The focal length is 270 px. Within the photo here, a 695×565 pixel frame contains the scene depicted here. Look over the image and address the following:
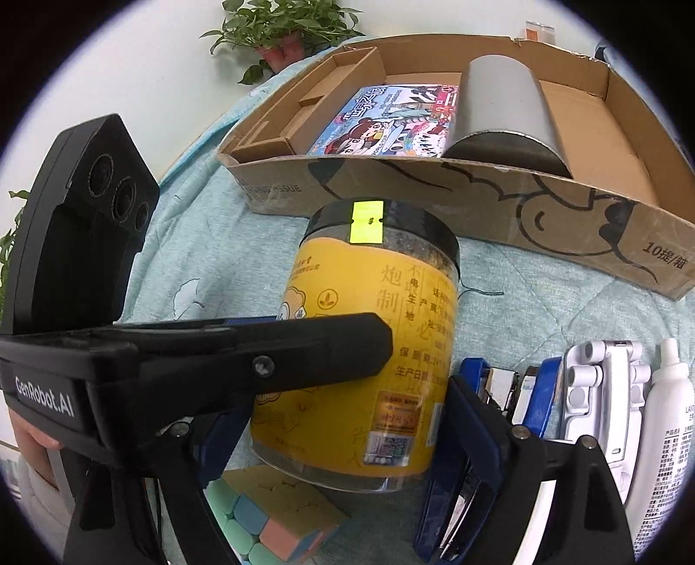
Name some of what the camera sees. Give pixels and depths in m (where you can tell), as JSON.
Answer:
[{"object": "pastel puzzle cube", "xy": [269, 512], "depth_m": 0.085}, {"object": "blue stapler", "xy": [499, 391], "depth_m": 0.110}, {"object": "white folding stand", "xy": [603, 391]}, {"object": "open cardboard box", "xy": [478, 191], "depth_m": 0.112}, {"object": "white bottle", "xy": [664, 434]}, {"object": "metal cylinder", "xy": [504, 104], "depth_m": 0.098}]

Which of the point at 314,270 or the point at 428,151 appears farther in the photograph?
the point at 428,151

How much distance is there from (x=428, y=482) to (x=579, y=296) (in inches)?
5.40

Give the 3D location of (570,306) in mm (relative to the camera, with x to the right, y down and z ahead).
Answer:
(132, 4, 120)

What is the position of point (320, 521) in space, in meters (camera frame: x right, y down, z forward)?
(-0.015, 0.110, 0.098)

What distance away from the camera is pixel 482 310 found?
0.142 metres

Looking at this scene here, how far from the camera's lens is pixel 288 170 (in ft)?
0.496

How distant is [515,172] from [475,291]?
75mm

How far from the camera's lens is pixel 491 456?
0.204 ft

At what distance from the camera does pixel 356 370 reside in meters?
0.073

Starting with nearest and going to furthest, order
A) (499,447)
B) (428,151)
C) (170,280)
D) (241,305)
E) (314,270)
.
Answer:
(499,447) → (314,270) → (428,151) → (241,305) → (170,280)

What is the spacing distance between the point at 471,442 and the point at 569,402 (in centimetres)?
8.0

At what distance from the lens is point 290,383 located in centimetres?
6.3

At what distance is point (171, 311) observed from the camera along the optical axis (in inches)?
9.11

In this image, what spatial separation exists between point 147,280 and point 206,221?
118 millimetres

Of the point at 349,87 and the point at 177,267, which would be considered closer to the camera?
the point at 349,87

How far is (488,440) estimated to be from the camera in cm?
6.6

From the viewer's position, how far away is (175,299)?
0.776ft
